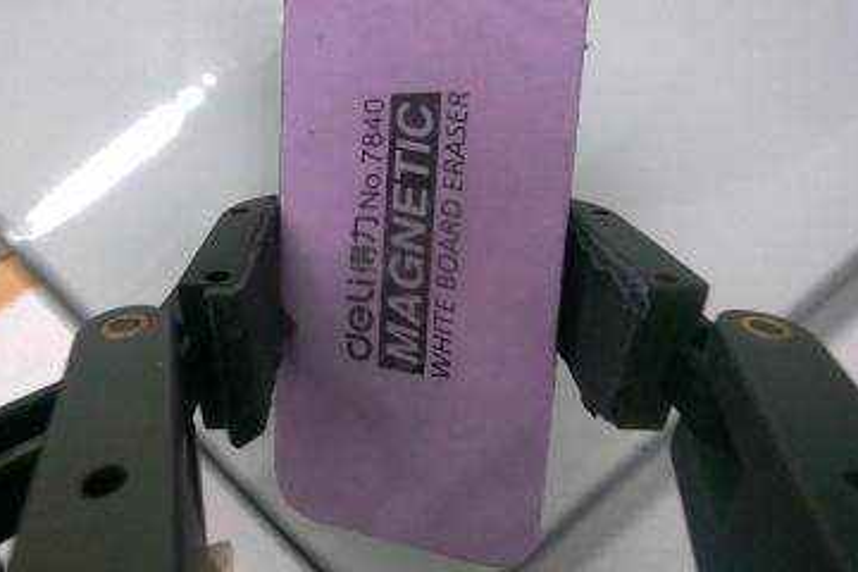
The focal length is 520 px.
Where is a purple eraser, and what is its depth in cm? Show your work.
Position in the image: (432, 84)
Edges: (284, 277), (558, 282)
Apparent size = sqrt((558 - 284)^2 + (282 - 277)^2) = 274 px
Actual size ≈ 5.1 cm
Distance from the camera = focal length * actual size / apparent size = 520 * 5.1 / 274 = 9.7 cm
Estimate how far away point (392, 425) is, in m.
0.100
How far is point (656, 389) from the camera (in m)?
0.082
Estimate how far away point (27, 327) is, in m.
0.310
